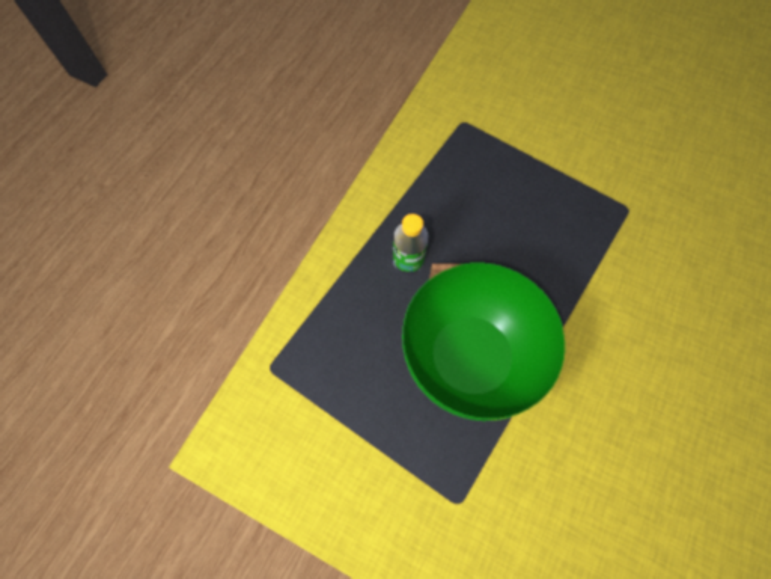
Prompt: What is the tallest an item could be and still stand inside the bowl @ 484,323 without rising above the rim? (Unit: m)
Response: 0.095

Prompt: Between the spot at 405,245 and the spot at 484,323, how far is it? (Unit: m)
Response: 0.187

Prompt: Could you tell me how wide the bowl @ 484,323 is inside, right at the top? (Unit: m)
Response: 0.228

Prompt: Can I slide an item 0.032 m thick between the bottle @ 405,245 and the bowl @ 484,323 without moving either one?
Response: yes

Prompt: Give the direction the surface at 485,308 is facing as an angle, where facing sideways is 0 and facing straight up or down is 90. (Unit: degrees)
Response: 49

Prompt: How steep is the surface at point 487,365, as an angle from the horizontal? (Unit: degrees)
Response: 0

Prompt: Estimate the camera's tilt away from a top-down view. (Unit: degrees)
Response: 23

